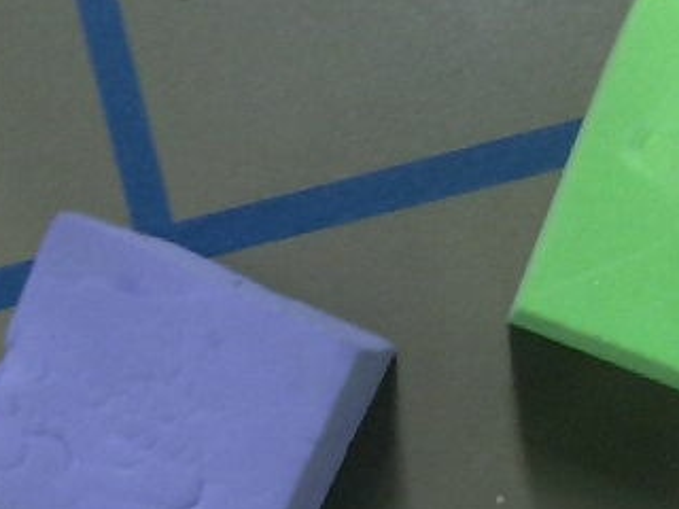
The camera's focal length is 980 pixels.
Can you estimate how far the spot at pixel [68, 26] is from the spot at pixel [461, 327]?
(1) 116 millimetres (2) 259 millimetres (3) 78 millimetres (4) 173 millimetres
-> (1)
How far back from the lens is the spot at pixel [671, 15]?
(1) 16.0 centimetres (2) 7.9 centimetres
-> (1)
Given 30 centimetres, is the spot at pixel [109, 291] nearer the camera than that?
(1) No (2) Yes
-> (2)
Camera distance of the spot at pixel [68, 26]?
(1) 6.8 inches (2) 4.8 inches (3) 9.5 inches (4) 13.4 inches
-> (3)
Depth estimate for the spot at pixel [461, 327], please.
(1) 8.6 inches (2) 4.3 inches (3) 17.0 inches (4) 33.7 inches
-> (1)
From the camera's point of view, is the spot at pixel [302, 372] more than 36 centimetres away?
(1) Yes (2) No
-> (2)
